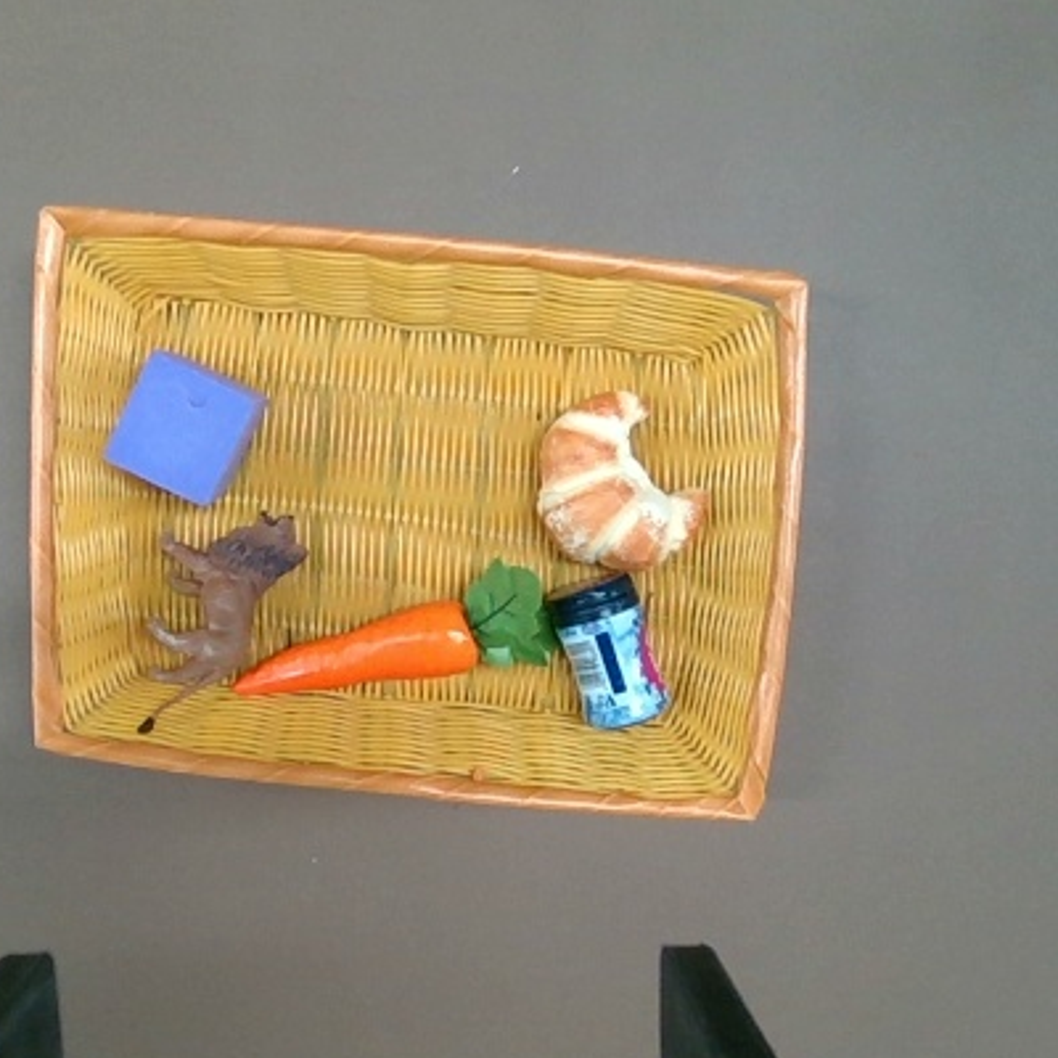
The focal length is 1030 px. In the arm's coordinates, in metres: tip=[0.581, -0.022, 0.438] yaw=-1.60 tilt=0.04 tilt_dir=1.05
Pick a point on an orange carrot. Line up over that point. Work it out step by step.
Orange carrot: at (421, 641)
Where the gripper would land: (434, 630)
Gap right in the picture ≈ -0.007 m
Gap up in the picture ≈ -0.006 m
Picture right, in the arm's axes = (cos(yaw), sin(yaw)) = (cos(-1.60), sin(-1.60)) = (-0.029, -1.000)
Picture up, in the arm's axes = (-sin(yaw), cos(yaw)) = (1.000, -0.029)
Move = gap right × picture right + gap up × picture up = -0.007 × (-0.029, -1.000) + (-0.006) × (1.000, -0.029) = (-0.006, 0.007) m
Goal = tip + move = (0.581, -0.022) + (-0.006, 0.007) = (0.575, -0.015) m
Distance to move = √((-0.006)² + 0.007²) = 0.009 m
Lined up to begin with (within 0.02 m)? 0.009 < 0.02, so yes
